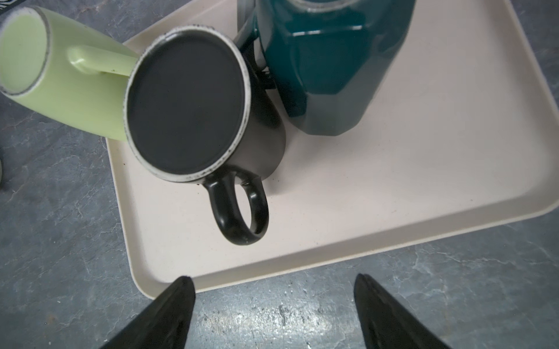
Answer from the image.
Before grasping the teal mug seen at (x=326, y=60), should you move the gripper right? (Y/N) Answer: Y
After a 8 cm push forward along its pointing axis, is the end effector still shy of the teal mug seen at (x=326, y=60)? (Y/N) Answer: N
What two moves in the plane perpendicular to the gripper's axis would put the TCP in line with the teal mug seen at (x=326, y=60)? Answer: right by 2.2 cm, up by 9.1 cm
